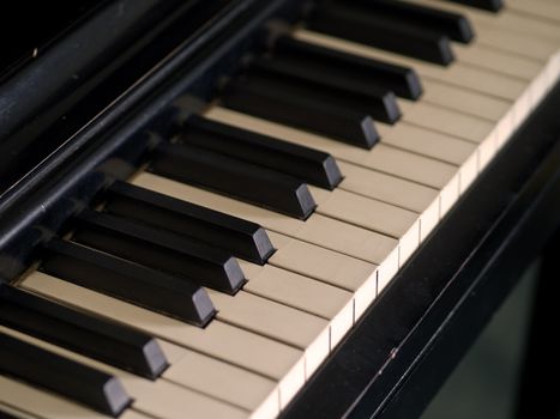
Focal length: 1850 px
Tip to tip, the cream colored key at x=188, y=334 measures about 14 centimeters.
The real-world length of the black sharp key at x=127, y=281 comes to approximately 9 centimeters.
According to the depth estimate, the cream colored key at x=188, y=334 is 87 centimeters from the camera.
